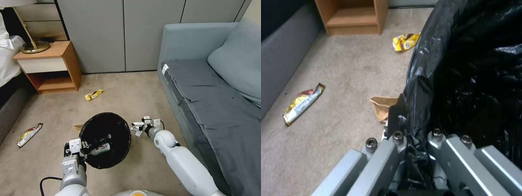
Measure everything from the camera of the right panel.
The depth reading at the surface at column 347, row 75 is 69.8 centimeters.
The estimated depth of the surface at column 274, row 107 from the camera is 64.1 centimeters.
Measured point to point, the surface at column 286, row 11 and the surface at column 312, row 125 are 50.1 centimeters apart.
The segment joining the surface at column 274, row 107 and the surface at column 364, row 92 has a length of 44.8 centimeters.
